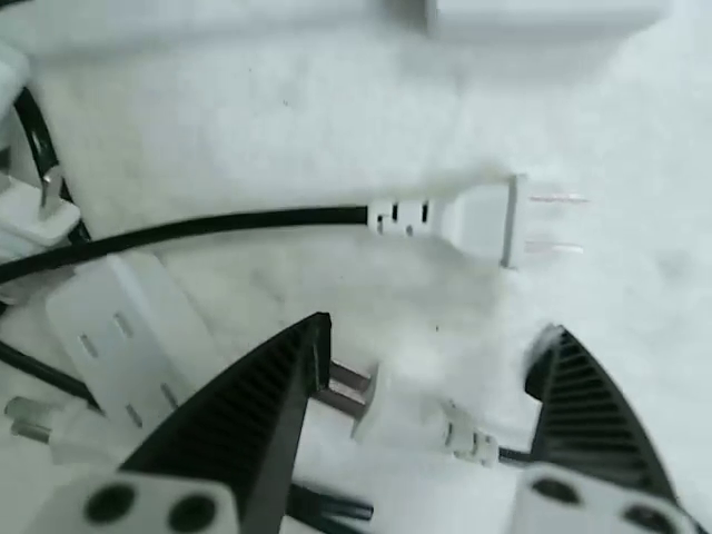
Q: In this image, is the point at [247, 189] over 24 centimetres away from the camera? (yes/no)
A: No
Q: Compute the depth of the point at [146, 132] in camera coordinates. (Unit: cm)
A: 13.9 centimetres
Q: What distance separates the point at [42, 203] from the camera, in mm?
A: 136 millimetres
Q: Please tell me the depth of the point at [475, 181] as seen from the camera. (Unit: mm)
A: 131 millimetres
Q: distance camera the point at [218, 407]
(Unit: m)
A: 0.097 metres
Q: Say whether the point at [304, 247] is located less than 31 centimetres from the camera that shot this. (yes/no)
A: Yes
